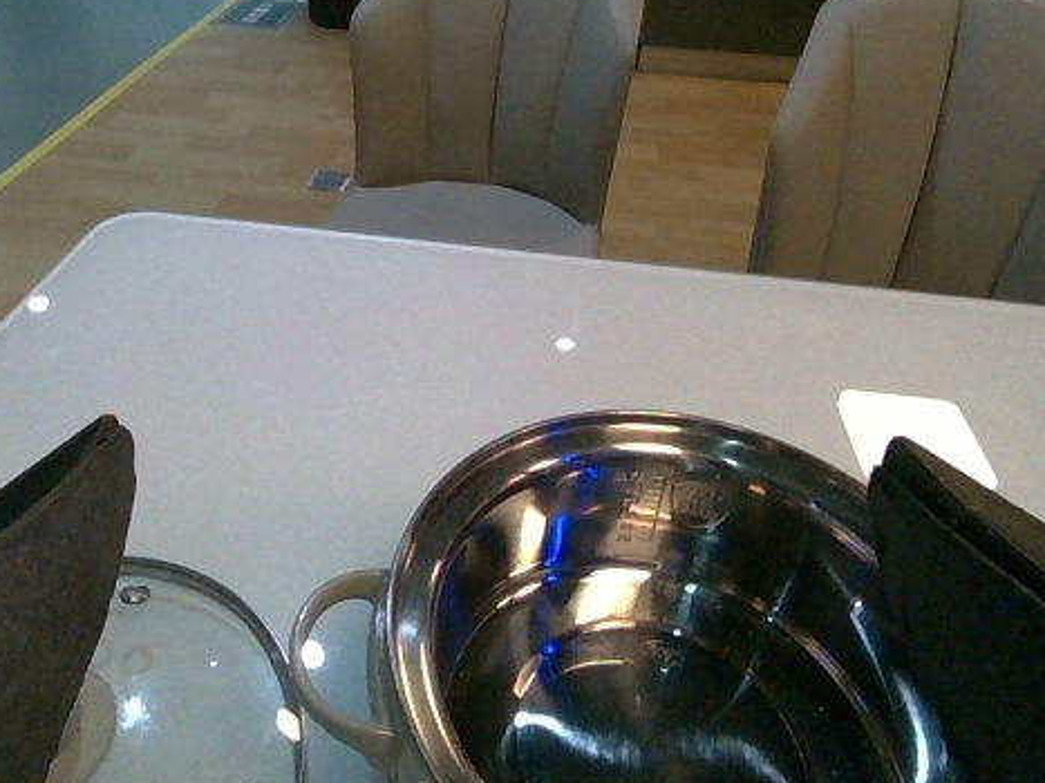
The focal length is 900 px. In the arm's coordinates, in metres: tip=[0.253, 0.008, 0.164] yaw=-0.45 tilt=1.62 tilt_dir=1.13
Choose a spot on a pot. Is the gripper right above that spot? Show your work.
Pot: at (424, 578)
Going straight down, the gripper lands: below the picture
Offset right in the picture ≈ 0.001 m
Offset up in the picture ≈ 0.176 m
Picture right, in the arm's axes = (cos(yaw), sin(yaw)) = (cos(-0.45), sin(-0.45)) = (0.900, -0.435)
Picture up, in the arm's axes = (-sin(yaw), cos(yaw)) = (0.435, 0.900)
Move = offset right · picture right + offset up · picture up = 0.001 · (0.900, -0.435) + 0.176 · (0.435, 0.900) = (0.077, 0.158) m
Goal = tip + move = (0.253, 0.008) + (0.077, 0.158) = (0.330, 0.166) m
Distance to move = √(0.077² + 0.158²) = 0.176 m
Lined up (within 0.02 m)? 0.176 ≥ 0.02, so no
